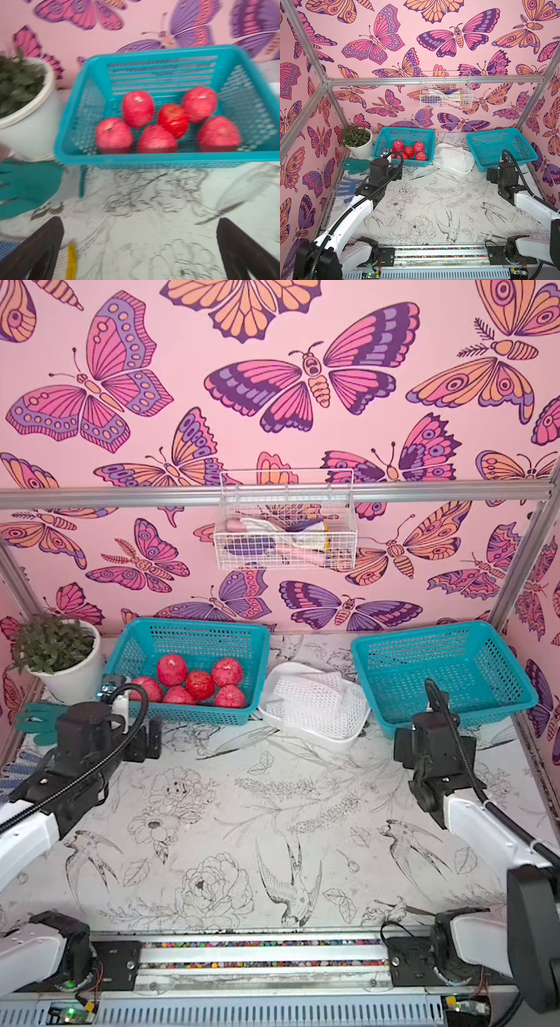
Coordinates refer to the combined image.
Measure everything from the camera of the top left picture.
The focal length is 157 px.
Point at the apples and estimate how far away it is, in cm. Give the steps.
Location: (172, 119)
Edge pixels: (161, 107), (187, 130)
Apparent span = sqrt((187 - 161)**2 + (130 - 107)**2) = 35 px
Physical span ~ 6.6 cm
Distance = focal length * physical span / apparent span = 157 * 6.6 / 35 = 29.6 cm
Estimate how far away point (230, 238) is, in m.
0.081
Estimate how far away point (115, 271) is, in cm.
23.5
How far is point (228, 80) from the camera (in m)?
0.352
